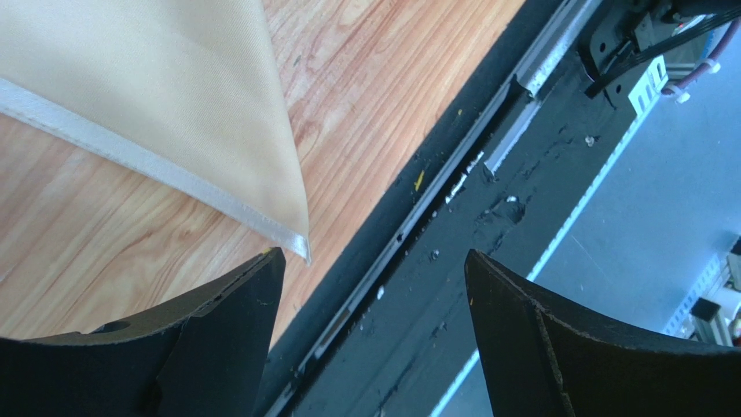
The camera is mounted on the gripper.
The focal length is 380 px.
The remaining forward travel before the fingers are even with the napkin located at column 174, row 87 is 5.0 cm.
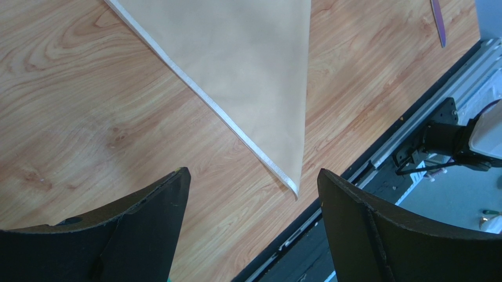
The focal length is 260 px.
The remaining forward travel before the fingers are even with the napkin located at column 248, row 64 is 21.6 cm.
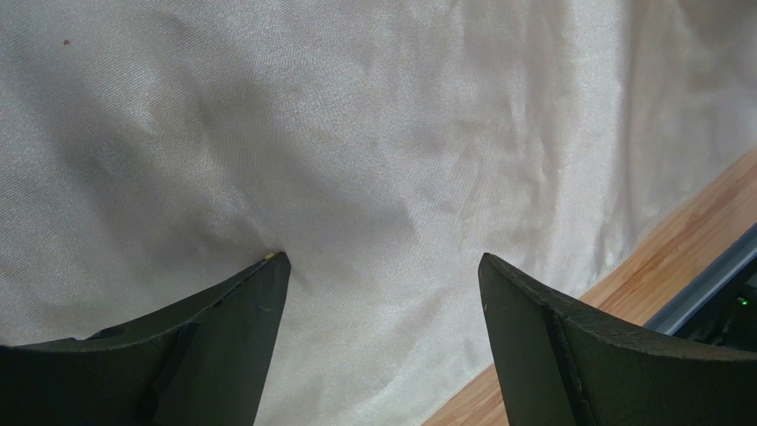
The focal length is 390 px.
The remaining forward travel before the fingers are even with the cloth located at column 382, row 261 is 1.7 cm.
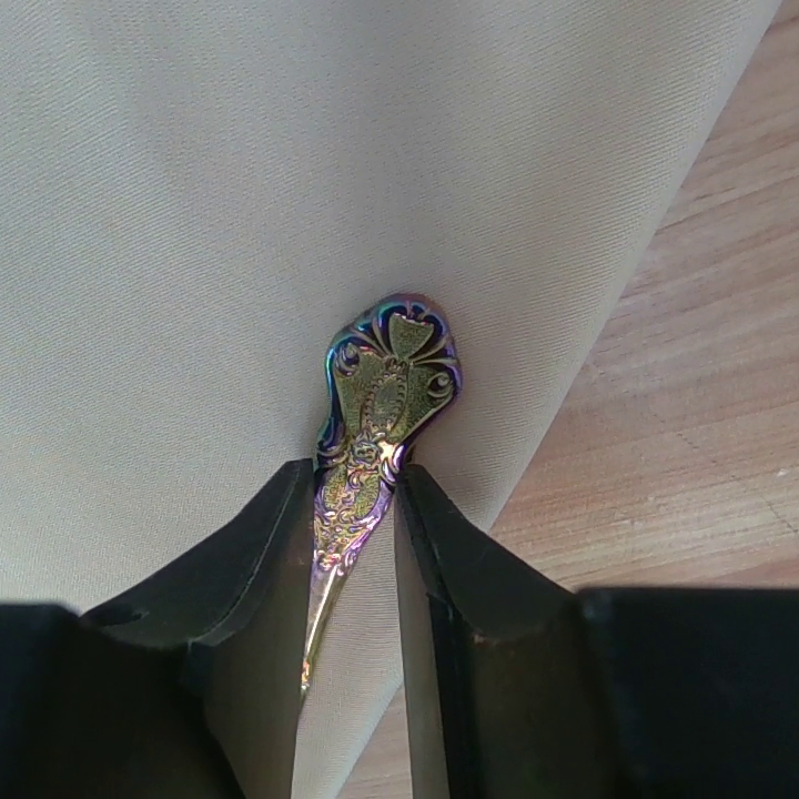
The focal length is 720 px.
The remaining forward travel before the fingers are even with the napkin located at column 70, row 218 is 2.9 cm.
